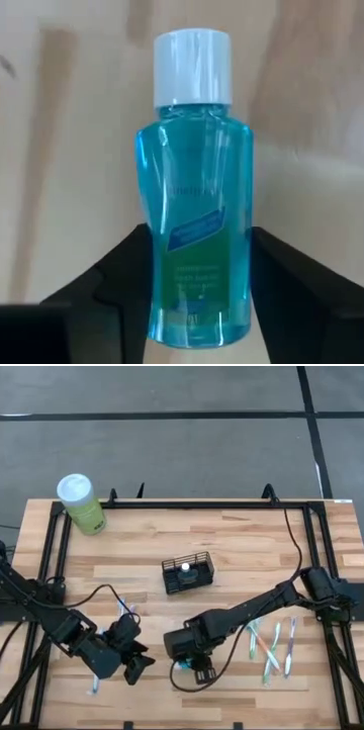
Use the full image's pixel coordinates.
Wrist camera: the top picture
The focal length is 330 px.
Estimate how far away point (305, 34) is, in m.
0.111
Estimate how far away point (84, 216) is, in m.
0.141
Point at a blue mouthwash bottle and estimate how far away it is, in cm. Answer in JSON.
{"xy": [193, 232], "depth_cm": 8.6}
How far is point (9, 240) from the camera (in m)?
0.151
